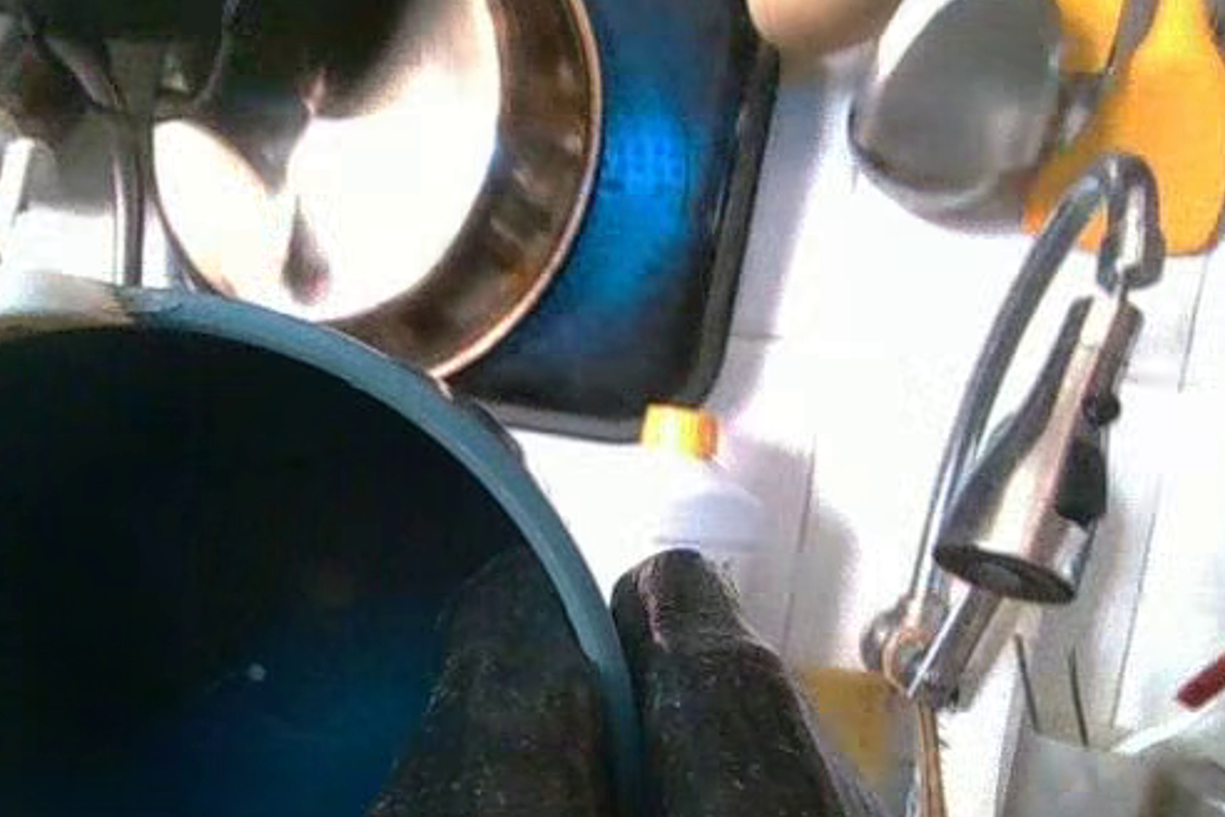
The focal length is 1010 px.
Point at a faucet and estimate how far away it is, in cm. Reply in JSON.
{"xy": [1017, 504], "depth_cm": 34.9}
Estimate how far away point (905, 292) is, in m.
0.556
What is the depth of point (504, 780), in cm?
6.2
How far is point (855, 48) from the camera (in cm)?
53.7
